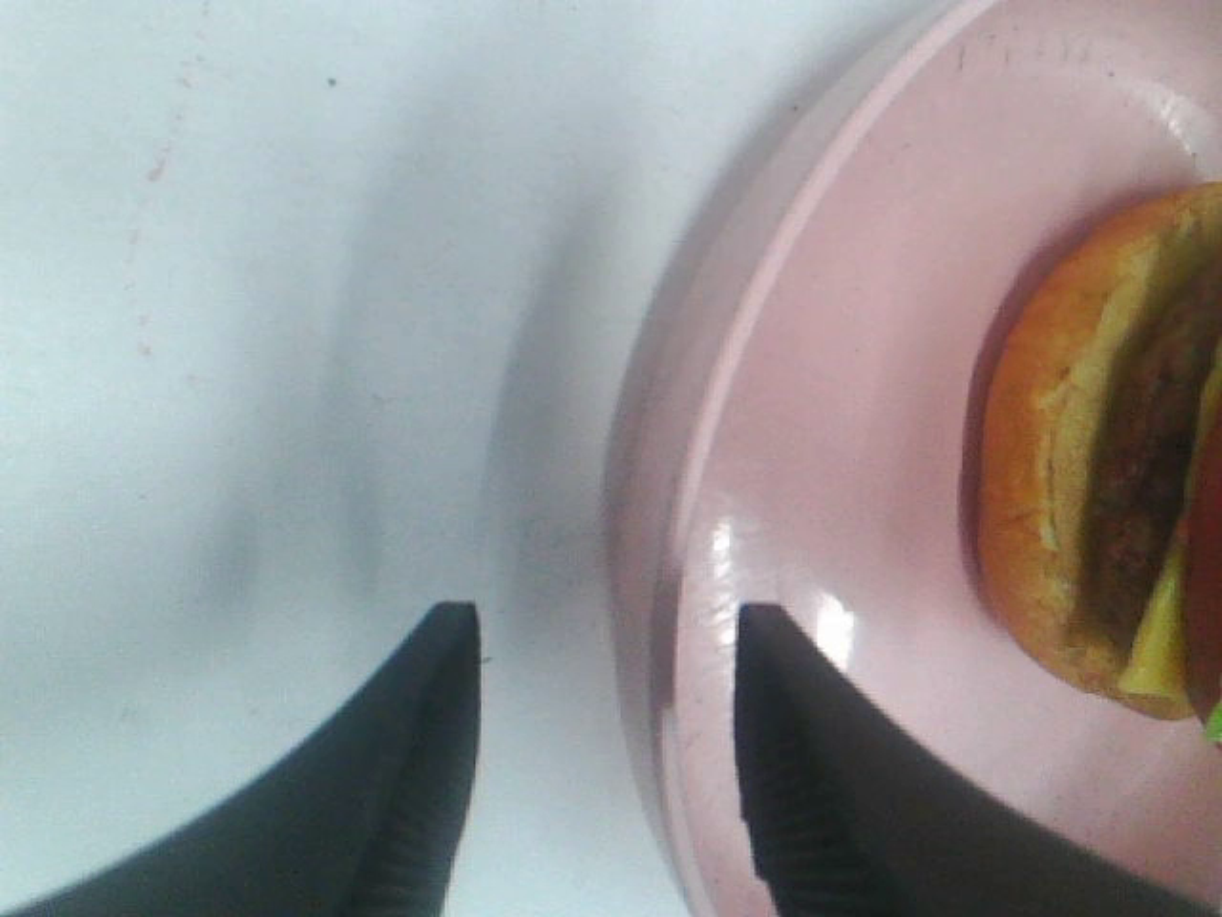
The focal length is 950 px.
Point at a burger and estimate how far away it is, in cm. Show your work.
Location: (1098, 461)
Edge pixels: (1097, 228), (1097, 694)
Size in pixels = 694 - 228 = 466 px
Physical size ~ 8.6 cm
Distance = focal length * physical size / size in pixels = 950 * 8.6 / 466 = 17.5 cm
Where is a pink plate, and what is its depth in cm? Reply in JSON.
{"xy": [860, 383], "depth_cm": 17.6}
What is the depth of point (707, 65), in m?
0.155
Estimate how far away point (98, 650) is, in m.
0.124
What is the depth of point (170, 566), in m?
0.126
